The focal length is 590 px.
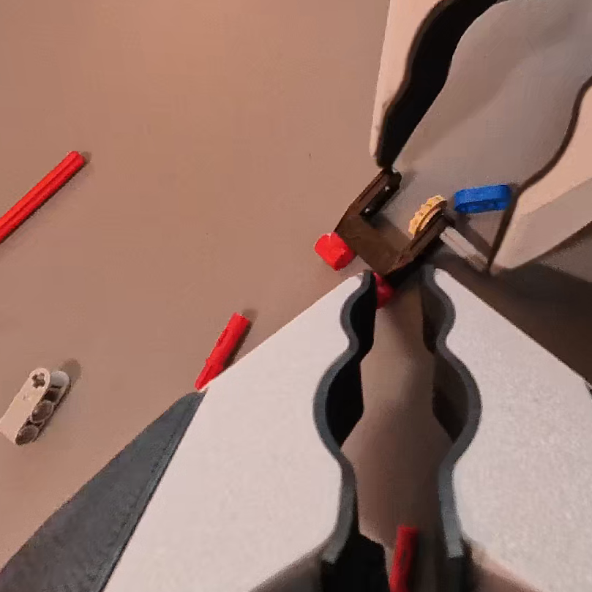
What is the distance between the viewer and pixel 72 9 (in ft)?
0.768

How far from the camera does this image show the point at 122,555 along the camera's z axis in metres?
0.072

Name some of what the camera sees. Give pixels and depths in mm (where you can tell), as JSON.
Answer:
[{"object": "small red pin", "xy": [386, 293]}, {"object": "grey beam", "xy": [33, 404], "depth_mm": 184}, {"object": "long red axle", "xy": [28, 208], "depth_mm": 211}, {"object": "black U-shaped bracket", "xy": [375, 227], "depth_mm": 164}, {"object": "short red axle pin", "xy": [225, 348]}]

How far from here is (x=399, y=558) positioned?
0.136m

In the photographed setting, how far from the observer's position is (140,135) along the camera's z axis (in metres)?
0.208

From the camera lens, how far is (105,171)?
209 millimetres

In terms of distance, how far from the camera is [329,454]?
0.267 feet

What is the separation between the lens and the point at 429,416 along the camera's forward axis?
14.7cm

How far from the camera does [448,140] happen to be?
0.543ft
